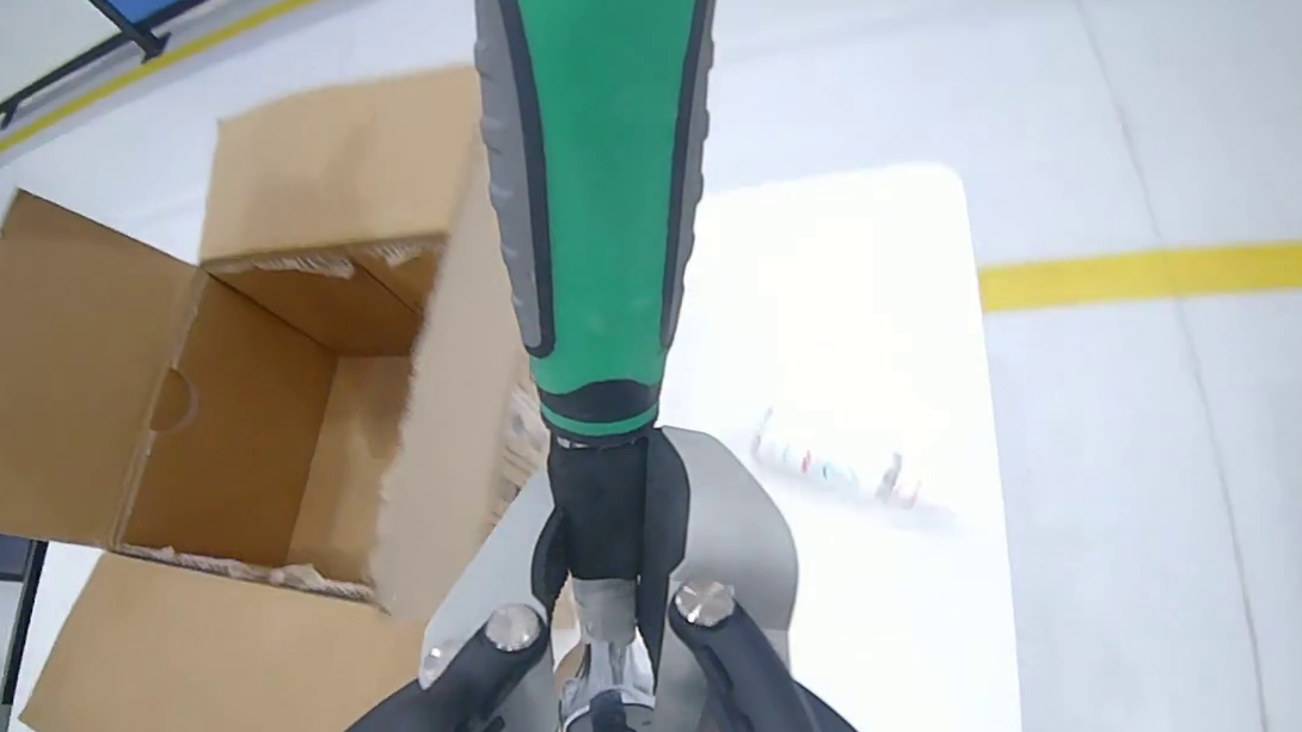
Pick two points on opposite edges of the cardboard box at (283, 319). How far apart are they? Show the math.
True size ≈ 48.8 cm
Opposite edges: (39, 731), (430, 73)
Apparent size = sqrt((430 - 39)^2 + (731 - 73)^2) = 765 px
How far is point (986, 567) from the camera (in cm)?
36.5
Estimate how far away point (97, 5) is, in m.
2.035
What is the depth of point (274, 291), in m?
0.455
